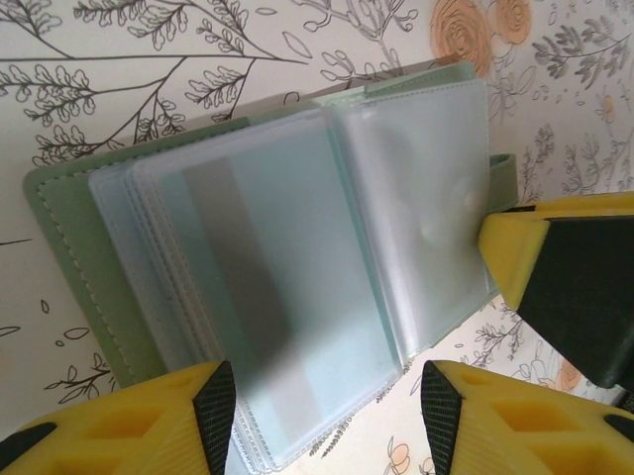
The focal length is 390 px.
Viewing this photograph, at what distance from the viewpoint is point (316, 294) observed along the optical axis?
11.3 centimetres

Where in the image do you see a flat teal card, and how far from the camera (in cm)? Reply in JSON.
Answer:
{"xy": [337, 297], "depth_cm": 11.7}

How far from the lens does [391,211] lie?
0.128 m

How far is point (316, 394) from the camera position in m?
0.116

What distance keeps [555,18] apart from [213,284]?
0.220 m

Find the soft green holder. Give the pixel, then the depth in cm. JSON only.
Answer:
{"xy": [64, 247], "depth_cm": 9.2}

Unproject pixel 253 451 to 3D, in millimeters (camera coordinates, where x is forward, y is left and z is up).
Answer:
(110, 19, -62)

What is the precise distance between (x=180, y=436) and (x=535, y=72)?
0.217 meters

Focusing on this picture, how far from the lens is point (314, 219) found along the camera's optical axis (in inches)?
4.32

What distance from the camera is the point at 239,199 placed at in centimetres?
9.4

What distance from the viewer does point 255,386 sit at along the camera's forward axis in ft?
0.348

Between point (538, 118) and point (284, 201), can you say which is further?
point (538, 118)

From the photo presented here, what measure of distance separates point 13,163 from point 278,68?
74 millimetres

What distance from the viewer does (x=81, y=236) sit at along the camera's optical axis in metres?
0.092

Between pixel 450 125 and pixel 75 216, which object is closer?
pixel 75 216

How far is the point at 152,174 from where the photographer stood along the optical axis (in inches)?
3.33

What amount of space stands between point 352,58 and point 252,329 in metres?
0.096

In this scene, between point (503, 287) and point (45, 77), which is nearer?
point (45, 77)

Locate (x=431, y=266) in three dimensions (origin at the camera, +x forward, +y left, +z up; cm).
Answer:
(14.1, -4.1, -1.0)
